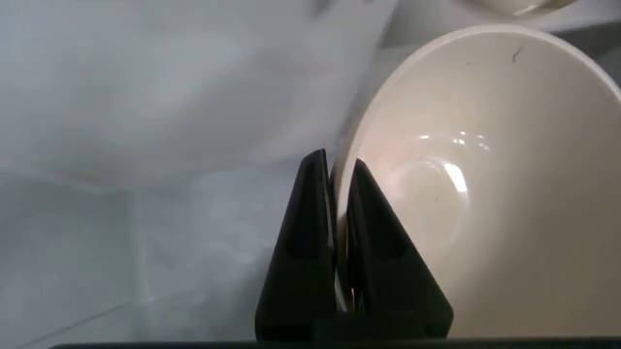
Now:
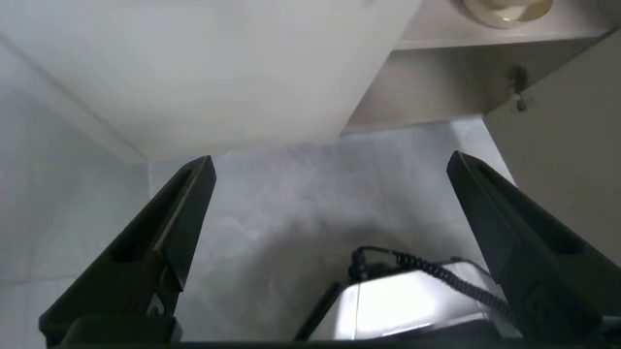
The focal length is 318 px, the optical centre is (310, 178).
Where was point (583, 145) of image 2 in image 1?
out of view
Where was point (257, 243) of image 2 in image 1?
[251, 268]
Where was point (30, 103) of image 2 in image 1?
out of view
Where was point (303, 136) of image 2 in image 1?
[290, 153]
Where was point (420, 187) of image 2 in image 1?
hidden
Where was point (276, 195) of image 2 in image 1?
[269, 213]
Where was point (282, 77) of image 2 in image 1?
[234, 107]
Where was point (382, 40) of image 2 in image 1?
[351, 56]
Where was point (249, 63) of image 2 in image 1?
[181, 100]
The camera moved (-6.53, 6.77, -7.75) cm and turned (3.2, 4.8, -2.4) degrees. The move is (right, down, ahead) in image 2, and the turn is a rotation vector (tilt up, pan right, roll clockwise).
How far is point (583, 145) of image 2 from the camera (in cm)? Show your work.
Same point in image 1: out of view, so can't triangulate
Depth by eye ≈ 55.2 cm
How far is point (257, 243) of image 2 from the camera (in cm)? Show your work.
Same point in image 1: (251, 268)
Lens distortion: small
Corrected for the turn = (251, 268) rotated by (-3.2, -4.8, 2.4) degrees = (217, 286)
Disparity in y = 286 - 243 = 43 px
Pixels from centre = 286 - 178 = 108 px
Depth = (focal length · move down - pixels from centre · move ahead) / disparity = (318 · 6.77 - 108 · (-7.75)) / 43 = (2152.86 - (-837)) / 43 = 2989.86 / 43 = 69.5 cm
